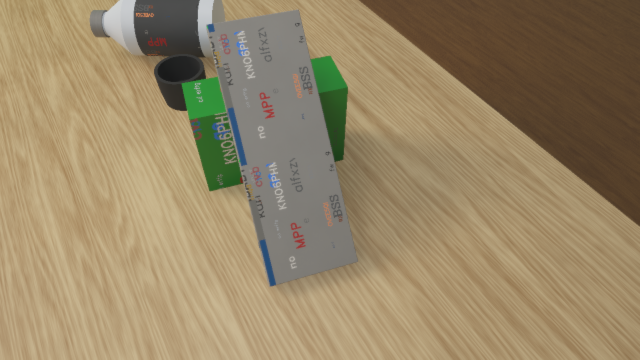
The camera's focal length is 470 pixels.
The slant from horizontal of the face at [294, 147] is 40°.
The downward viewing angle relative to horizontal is 50°.
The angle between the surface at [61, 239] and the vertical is 90°.
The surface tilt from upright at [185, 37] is 12°.
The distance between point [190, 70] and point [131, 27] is 7.8 cm.
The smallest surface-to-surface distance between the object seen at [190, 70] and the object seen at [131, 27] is 2.3 cm.
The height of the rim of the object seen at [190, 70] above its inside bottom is 2.9 cm.
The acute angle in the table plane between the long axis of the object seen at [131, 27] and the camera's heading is 88°.
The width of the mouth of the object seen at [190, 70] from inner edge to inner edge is 4.3 cm.
